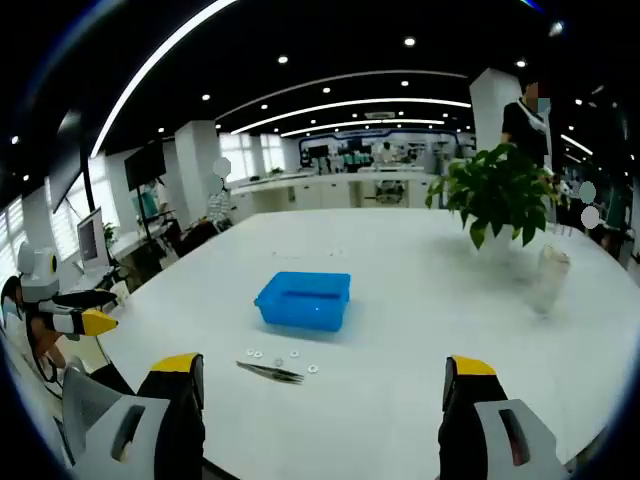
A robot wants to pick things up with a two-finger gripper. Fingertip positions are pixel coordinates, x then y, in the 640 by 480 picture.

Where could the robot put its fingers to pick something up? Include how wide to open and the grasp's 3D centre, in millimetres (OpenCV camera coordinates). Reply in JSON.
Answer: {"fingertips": [[334, 303], [357, 305]], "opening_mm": 45, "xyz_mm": [42, 88, 385]}

